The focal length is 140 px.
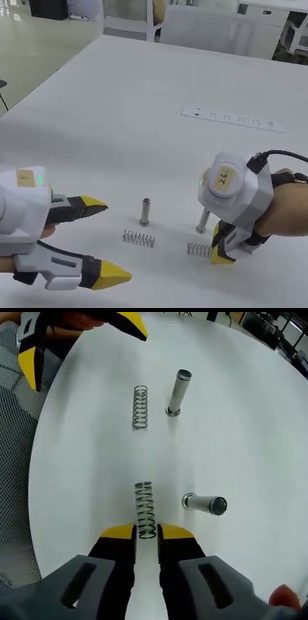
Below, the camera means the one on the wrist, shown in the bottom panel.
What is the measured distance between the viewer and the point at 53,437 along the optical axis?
0.13 m

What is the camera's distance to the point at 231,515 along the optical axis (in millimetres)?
129

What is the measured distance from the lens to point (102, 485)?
12.7 centimetres

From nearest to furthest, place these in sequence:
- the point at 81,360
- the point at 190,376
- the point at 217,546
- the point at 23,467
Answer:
the point at 190,376 → the point at 217,546 → the point at 23,467 → the point at 81,360

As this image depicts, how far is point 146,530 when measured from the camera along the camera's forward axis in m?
0.12

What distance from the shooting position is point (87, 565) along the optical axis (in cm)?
5.1

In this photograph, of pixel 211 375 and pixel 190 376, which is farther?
pixel 211 375

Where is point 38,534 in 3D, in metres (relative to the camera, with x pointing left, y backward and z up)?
(0.135, -0.108, -0.083)

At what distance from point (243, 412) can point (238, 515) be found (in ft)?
0.45

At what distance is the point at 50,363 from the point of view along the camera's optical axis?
149 millimetres

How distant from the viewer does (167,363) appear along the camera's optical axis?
0.17 meters

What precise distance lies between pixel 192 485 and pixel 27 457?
23.4 centimetres

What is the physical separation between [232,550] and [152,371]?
0.809 feet

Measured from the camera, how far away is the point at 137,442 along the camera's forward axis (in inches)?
5.44

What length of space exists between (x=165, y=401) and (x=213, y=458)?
8.5 cm

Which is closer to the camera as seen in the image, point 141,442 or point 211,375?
point 141,442

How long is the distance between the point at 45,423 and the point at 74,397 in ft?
0.17

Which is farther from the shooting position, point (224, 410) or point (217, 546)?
point (224, 410)

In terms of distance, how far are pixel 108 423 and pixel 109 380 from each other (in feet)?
0.23

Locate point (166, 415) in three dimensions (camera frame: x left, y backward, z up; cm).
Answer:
(-1.4, -14.7, 5.5)

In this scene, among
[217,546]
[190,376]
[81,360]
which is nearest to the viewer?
[190,376]

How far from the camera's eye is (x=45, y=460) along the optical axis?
127 millimetres

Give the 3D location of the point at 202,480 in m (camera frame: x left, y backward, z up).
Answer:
(-0.049, -0.135, -0.014)
